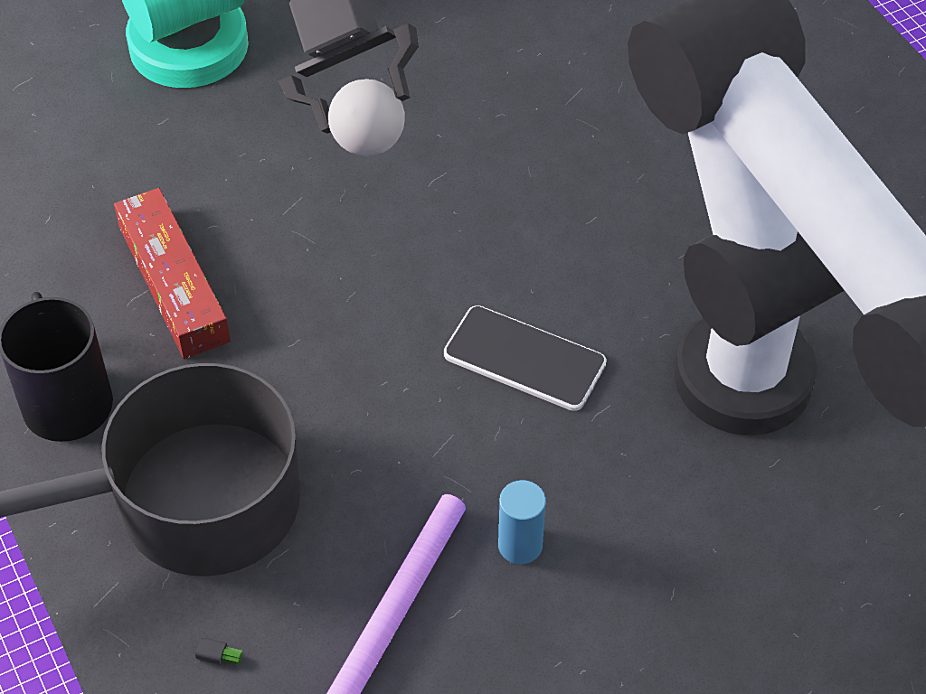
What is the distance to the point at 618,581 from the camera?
161.0 centimetres

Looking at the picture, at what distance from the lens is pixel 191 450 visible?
5.538 ft

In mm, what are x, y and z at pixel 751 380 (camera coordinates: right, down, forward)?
(269, 32, 1676)

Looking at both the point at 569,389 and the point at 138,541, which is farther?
the point at 569,389

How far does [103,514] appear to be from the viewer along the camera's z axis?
1.651 metres

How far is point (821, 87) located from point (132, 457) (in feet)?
2.818

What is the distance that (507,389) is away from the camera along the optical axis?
173.4 centimetres

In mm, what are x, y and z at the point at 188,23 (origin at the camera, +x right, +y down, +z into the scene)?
(-293, -345, 1922)

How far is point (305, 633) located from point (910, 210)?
77.7cm

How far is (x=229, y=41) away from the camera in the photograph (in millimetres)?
1970

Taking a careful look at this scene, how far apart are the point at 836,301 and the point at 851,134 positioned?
0.763 feet

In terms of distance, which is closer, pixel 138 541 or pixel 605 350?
pixel 138 541

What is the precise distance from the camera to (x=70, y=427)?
5.521 feet

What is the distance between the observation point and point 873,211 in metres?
1.428

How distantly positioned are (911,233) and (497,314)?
480 millimetres

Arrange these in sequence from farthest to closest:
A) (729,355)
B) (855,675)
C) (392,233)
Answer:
(392,233)
(729,355)
(855,675)

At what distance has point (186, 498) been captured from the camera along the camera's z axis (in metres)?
1.656
